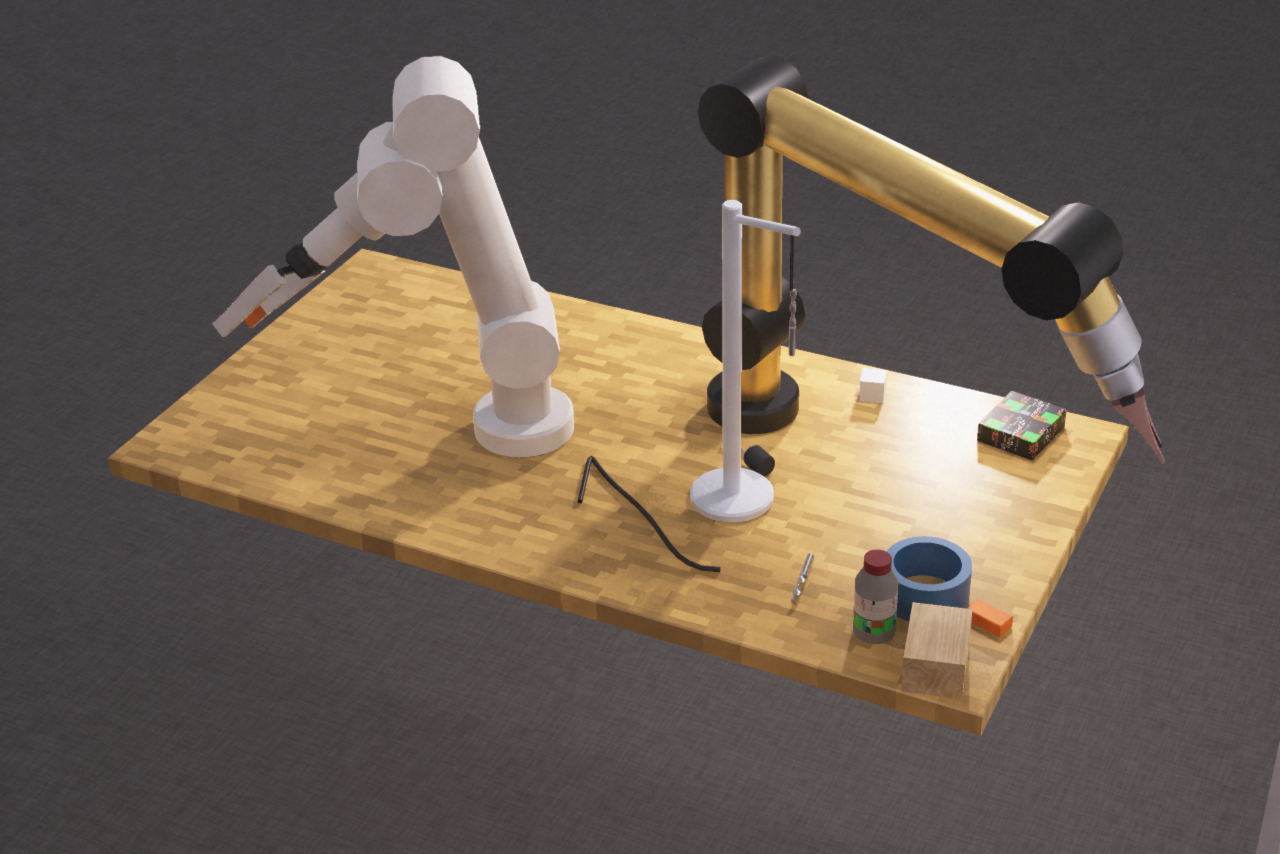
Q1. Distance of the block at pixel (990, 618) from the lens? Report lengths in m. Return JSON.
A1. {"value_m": 2.17}

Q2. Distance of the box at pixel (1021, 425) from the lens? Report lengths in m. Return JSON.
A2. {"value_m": 2.46}

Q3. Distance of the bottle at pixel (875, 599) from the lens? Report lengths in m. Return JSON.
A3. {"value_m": 2.13}

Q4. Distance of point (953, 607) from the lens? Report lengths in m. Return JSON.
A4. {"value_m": 2.14}

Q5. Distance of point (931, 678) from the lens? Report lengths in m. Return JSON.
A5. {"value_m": 2.09}

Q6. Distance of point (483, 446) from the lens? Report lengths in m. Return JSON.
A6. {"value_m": 2.49}

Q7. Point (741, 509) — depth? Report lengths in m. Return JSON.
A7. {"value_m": 2.36}

